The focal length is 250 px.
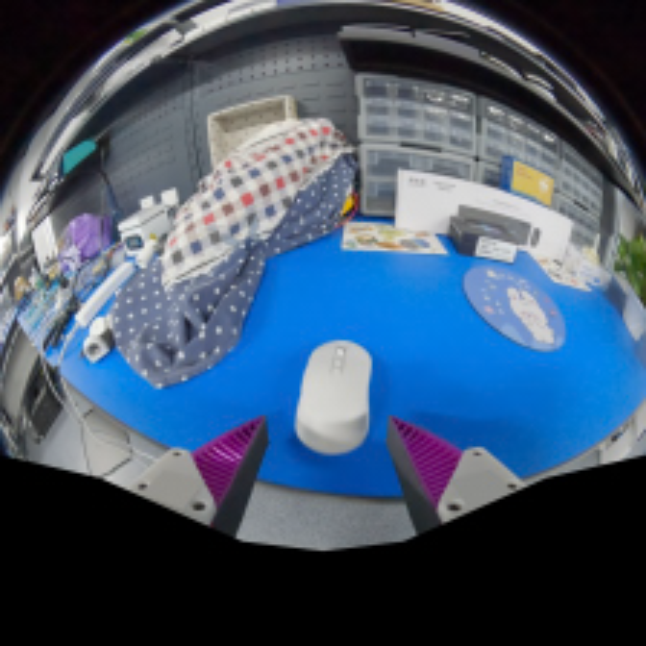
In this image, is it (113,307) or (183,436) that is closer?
(183,436)

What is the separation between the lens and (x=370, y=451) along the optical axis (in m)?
0.192

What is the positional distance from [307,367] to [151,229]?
2.075ft

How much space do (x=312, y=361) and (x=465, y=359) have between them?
175 mm

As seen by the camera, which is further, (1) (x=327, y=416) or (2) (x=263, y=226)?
(2) (x=263, y=226)

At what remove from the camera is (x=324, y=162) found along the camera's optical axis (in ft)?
1.468

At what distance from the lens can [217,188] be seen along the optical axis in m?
0.355

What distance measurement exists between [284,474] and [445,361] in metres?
0.202

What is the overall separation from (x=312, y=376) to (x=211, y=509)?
169 millimetres

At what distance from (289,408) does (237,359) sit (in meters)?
0.090

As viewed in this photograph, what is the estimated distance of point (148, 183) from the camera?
0.714 m

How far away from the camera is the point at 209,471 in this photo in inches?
3.40

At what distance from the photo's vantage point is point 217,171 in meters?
0.452

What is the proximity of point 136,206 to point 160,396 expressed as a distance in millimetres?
1035

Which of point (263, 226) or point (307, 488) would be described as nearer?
point (307, 488)

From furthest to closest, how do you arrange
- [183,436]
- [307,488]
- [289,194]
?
[289,194], [183,436], [307,488]

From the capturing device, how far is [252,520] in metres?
0.708

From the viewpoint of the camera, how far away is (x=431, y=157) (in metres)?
0.443

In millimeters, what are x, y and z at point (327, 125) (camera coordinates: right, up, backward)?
(9, 457, -452)

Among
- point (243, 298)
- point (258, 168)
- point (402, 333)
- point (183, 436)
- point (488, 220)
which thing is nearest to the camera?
point (183, 436)

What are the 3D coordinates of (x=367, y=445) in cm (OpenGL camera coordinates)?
(3.8, -10.6, -19.6)

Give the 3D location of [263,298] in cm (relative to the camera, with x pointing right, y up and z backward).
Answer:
(-8.6, 3.4, -35.8)

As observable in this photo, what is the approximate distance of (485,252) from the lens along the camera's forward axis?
0.419 meters
